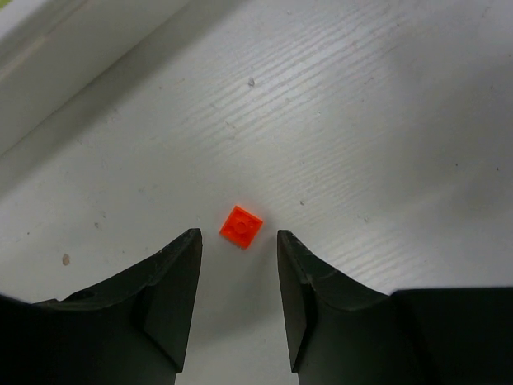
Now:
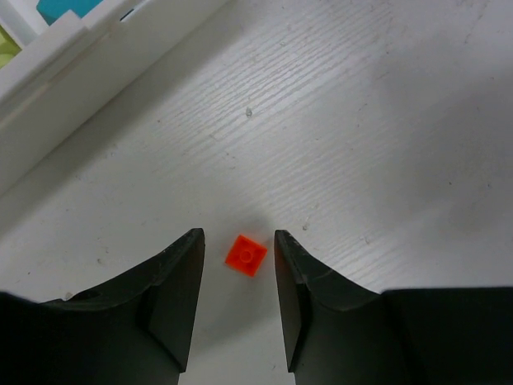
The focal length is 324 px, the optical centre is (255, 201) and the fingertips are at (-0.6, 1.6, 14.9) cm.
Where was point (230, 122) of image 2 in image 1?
[232, 92]
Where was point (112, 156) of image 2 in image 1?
[113, 121]
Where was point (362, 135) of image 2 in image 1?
[366, 110]
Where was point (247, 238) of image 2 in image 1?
[243, 209]
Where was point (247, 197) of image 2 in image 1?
[245, 169]
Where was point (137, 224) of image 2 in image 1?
[135, 190]
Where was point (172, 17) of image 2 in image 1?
out of view
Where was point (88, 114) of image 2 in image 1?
[90, 76]
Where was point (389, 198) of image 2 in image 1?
[391, 177]
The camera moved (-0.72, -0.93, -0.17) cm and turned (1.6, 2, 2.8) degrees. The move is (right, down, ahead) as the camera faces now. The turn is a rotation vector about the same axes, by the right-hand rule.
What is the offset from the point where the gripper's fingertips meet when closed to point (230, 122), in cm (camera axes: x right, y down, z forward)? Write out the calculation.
Same point in image 1: (232, 92)
Lens distortion: small
Corrected for the turn = (232, 92) rotated by (-1.6, -2, -2.8) degrees = (216, 103)
Parallax in y = 103 - 122 = -19 px
Pixels from centre = 103 - 201 = -98 px
Depth = (focal length × move down - pixels from centre × move ahead) / parallax = (324 × (-0.93) - (-98) × (-0.17)) / (-19) = (-301.32 - 16.66) / (-19) = -317.98 / (-19) = 16.7 cm
Right of the camera = (x - centre x) × depth / focal length = (230 - 255) × 16.7 / 324 = -1.3 cm
Down from the camera = (y - centre y) × depth / focal length = (122 - 201) × 16.7 / 324 = -4.1 cm
Offset = (right, down, depth) - fingertips = (-1.3, -4.1, 16.7) - (-0.6, 1.6, 14.9) = (-0.7, -5.7, 1.8) cm
Between the fingers? no
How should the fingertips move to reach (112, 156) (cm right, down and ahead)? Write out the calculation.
Same point in image 1: (113, 121)
Lens distortion: small
Corrected for the turn = (113, 121) rotated by (-1.6, -2, -2.8) degrees = (97, 137)
Parallax in y = 137 - 156 = -19 px
Pixels from centre = 137 - 201 = -64 px
Depth = (focal length × move down - pixels from centre × move ahead) / parallax = (324 × (-0.93) - (-64) × (-0.17)) / (-19) = (-301.32 - 10.88) / (-19) = -312.2 / (-19) = 16.4 cm
Right of the camera = (x - centre x) × depth / focal length = (112 - 255) × 16.4 / 324 = -7.2 cm
Down from the camera = (y - centre y) × depth / focal length = (156 - 201) × 16.4 / 324 = -2.3 cm
Offset = (right, down, depth) - fingertips = (-7.2, -2.3, 16.4) - (-0.6, 1.6, 14.9) = (-6.6, -3.9, 1.5) cm
Between the fingers? no
